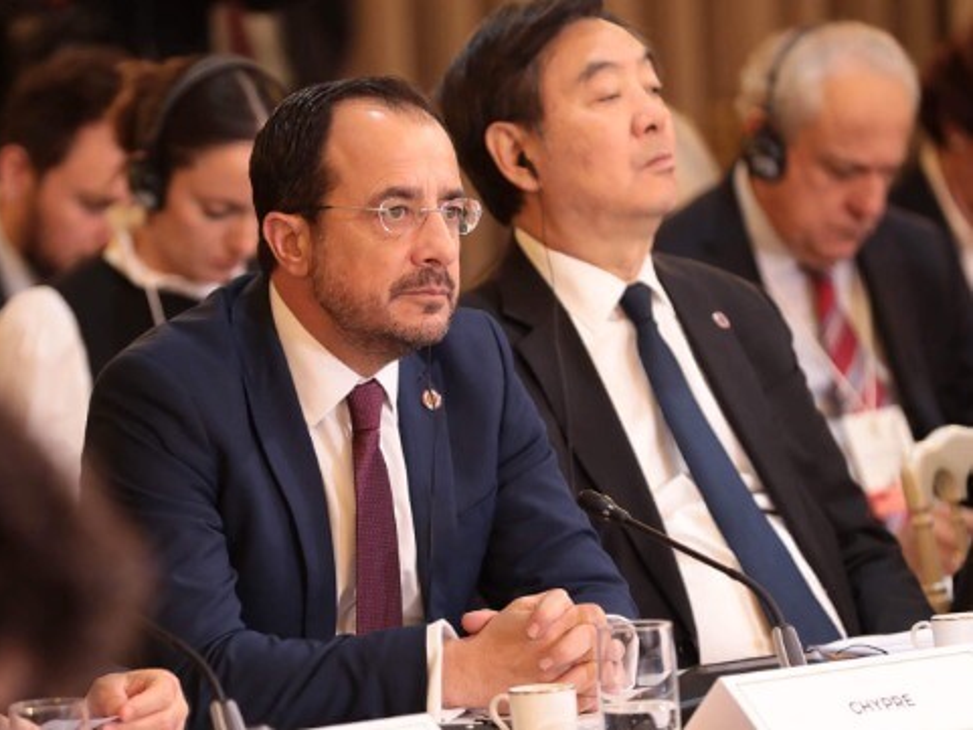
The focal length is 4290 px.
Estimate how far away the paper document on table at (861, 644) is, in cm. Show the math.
Edge pixels: (808, 654), (926, 641)
True size ≈ 12.9 cm
Size in pixels = √((926 − 808)² + (654 − 641)²) = 119 px
Distance from the camera = focal length × true size / size in pixels = 4290 × 12.9 / 119 = 465.1 cm
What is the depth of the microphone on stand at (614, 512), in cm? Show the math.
Edge pixels: (589, 490), (806, 663)
True size ≈ 27.9 cm
Size in pixels = √((806 − 589)² + (663 − 490)²) = 278 px
Distance from the camera = focal length × true size / size in pixels = 4290 × 27.9 / 278 = 430.5 cm
